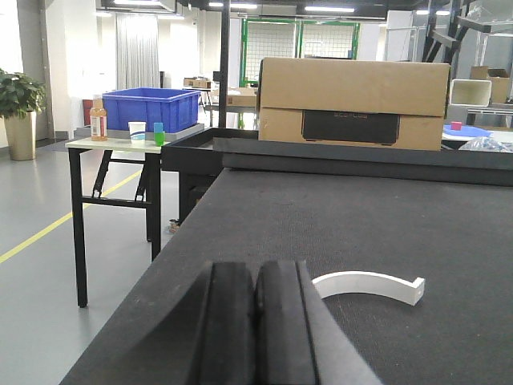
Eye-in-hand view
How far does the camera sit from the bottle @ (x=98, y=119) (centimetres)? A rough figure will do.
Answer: Relative to the camera, the bottle @ (x=98, y=119) sits at a depth of 178 cm.
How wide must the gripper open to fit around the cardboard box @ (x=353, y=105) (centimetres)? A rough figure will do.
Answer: For the cardboard box @ (x=353, y=105), the width is 22 cm.
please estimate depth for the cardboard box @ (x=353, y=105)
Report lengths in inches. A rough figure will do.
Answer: In this image, the depth of the cardboard box @ (x=353, y=105) is roughly 42 in.
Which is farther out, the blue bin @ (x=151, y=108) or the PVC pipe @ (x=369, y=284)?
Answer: Between the blue bin @ (x=151, y=108) and the PVC pipe @ (x=369, y=284), the one lying at greater depth is the blue bin.
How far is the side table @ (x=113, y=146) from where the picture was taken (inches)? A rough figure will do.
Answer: The camera is separated from the side table @ (x=113, y=146) by 67 in.
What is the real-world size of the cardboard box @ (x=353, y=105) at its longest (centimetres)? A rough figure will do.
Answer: Physically, the cardboard box @ (x=353, y=105) is about 50 cm in length.
